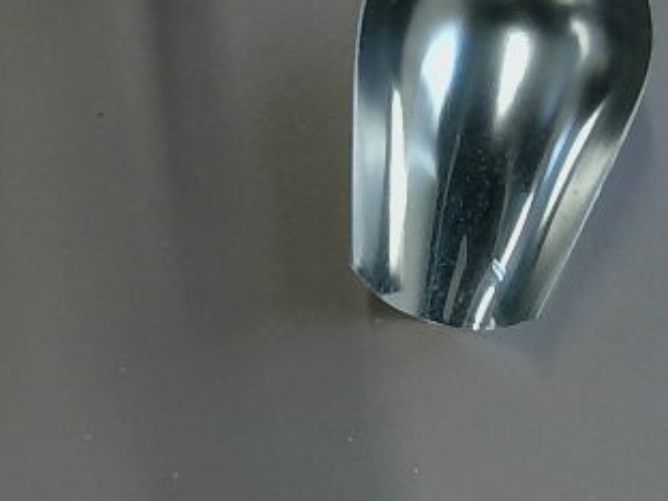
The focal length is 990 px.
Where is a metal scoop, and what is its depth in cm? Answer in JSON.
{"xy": [497, 116], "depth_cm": 33.6}
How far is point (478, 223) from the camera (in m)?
0.341
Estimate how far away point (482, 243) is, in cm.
34.1
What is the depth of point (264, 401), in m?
0.367
